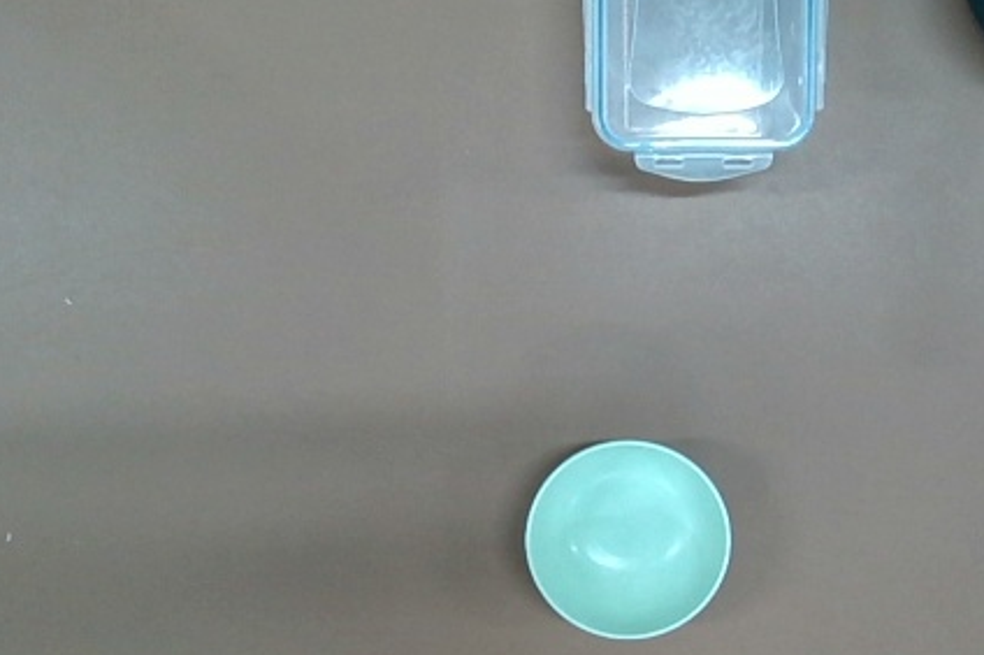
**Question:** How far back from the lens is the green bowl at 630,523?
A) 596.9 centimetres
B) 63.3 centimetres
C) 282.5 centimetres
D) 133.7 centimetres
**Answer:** B

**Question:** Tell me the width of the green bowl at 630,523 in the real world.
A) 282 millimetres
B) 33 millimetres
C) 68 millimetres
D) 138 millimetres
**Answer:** D

